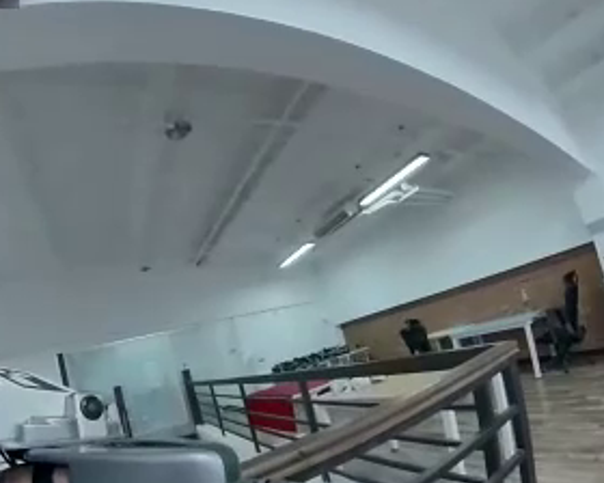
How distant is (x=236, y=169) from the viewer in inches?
157.73

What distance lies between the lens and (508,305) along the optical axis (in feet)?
14.338

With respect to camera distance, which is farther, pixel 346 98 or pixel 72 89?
pixel 346 98

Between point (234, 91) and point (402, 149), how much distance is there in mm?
2419

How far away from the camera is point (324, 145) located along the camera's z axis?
398.9 cm

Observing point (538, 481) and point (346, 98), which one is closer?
point (538, 481)

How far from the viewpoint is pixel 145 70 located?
237.0 centimetres

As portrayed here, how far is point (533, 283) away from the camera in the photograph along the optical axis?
4.065 metres

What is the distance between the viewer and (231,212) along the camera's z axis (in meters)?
4.757

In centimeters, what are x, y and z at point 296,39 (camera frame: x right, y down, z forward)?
(-0.4, -68.4, 107.5)

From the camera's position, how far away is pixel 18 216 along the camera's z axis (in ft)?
10.224

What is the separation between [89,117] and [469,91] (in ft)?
9.225

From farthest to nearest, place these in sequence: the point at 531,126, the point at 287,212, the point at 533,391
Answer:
the point at 287,212
the point at 533,391
the point at 531,126

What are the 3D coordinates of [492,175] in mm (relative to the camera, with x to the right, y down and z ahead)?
(2677, -1010, 4471)

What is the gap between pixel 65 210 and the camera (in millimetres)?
3428

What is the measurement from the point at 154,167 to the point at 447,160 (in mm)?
3843

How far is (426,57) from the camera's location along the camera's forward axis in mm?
1483

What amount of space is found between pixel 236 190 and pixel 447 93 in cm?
315.4

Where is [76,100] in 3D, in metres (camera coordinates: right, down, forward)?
(-1.775, -1.262, 2.313)

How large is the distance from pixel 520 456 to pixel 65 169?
407.1 cm

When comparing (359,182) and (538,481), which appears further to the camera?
(359,182)

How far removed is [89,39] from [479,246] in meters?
5.095

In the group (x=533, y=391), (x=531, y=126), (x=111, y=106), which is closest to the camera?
(x=531, y=126)
